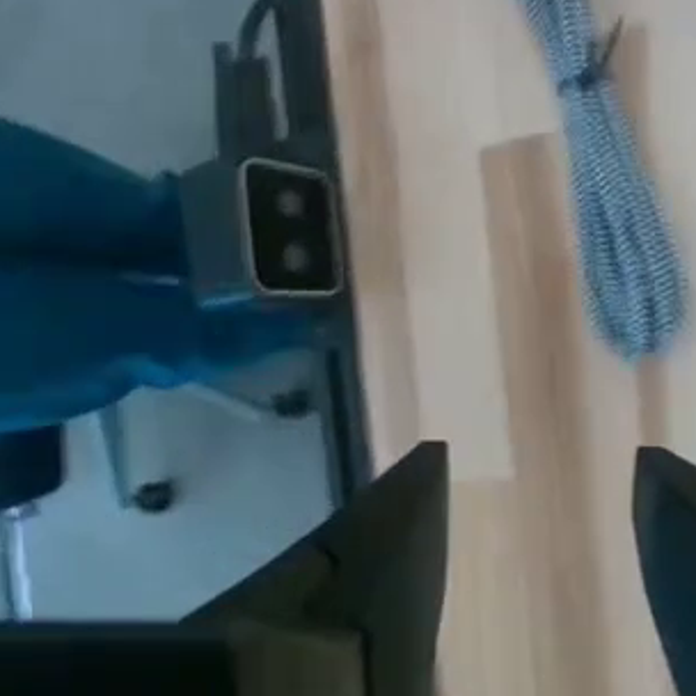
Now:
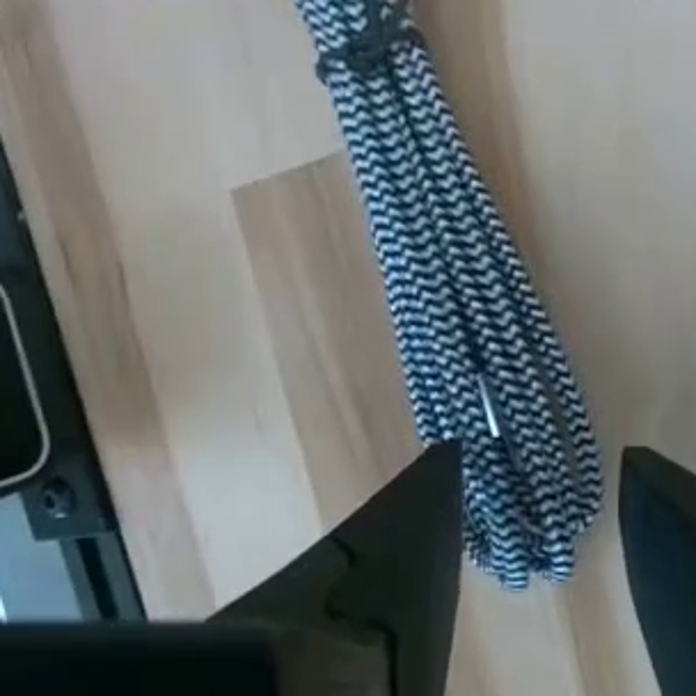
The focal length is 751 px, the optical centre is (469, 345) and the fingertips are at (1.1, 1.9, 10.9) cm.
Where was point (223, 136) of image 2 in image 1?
[478, 119]
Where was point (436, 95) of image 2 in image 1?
[615, 114]
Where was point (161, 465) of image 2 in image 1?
[397, 303]
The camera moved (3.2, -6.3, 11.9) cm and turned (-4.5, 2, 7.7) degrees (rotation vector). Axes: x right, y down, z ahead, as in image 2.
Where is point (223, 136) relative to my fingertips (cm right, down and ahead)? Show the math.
Match in image 1: (478, 119)
Lens distortion: small
Without the rotation = (478, 119) rotated by (4.5, -2, -7.7) degrees = (416, 56)
Disparity in x = 416 - 223 = 193 px
Pixels from centre = 416 - 469 = -53 px
Depth = (focal length · move right - pixels from centre · move ahead) / disparity = (751 · 3.2 - (-53) · 11.9) / 193 = (2403.2 - (-630.7)) / 193 = 3033.9 / 193 = 15.7 cm
Right of the camera = (x - centre x) · depth / focal length = (223 - 469) · 15.7 / 751 = -5.1 cm
Down from the camera = (y - centre y) · depth / focal length = (136 - 345) · 15.7 / 751 = -4.4 cm
From the fingertips = (right, down, depth) - fingertips = (-5.1, -4.4, 15.7) - (1.1, 1.9, 10.9) = (-6.2, -6.3, 4.8) cm
Between the fingers? no
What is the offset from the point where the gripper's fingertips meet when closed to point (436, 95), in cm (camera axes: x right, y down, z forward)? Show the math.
Match in image 1: (615, 114)
Lens distortion: small
Without the rotation = (615, 114) rotated by (4.5, -2, -7.7) degrees = (555, 33)
Disparity in x = 555 - 436 = 119 px
Pixels from centre = 555 - 469 = 86 px
Depth = (focal length · move right - pixels from centre · move ahead) / disparity = (751 · 3.2 - 86 · 11.9) / 119 = (2403.2 - 1023.4) / 119 = 1379.8 / 119 = 11.6 cm
Right of the camera = (x - centre x) · depth / focal length = (436 - 469) · 11.6 / 751 = -0.5 cm
Down from the camera = (y - centre y) · depth / focal length = (95 - 345) · 11.6 / 751 = -3.9 cm
From the fingertips = (right, down, depth) - fingertips = (-0.5, -3.9, 11.6) - (1.1, 1.9, 10.9) = (-1.6, -5.8, 0.7) cm
Between the fingers? no
